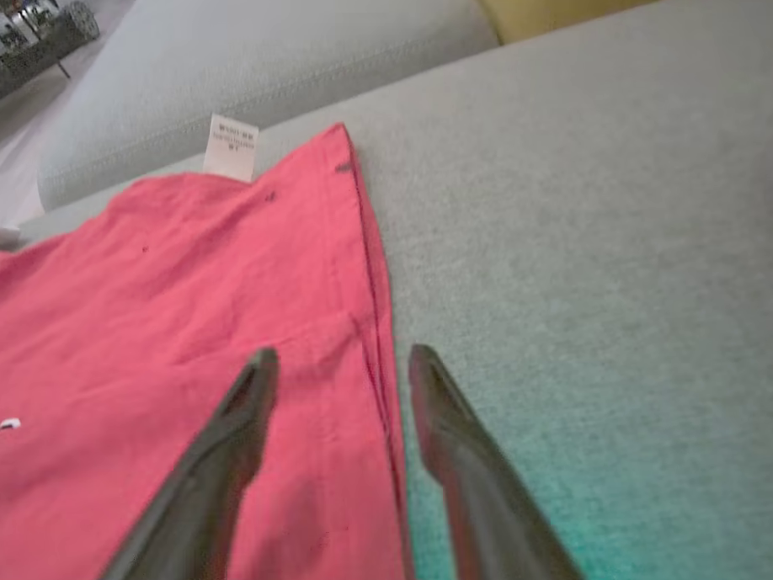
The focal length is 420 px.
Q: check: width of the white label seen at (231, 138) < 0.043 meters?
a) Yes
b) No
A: a) Yes
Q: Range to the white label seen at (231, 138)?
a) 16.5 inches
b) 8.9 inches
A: b) 8.9 inches
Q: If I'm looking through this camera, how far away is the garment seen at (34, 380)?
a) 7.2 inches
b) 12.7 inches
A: a) 7.2 inches
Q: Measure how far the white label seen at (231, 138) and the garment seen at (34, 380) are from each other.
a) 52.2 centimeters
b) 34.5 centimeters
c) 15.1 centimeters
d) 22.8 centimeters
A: c) 15.1 centimeters
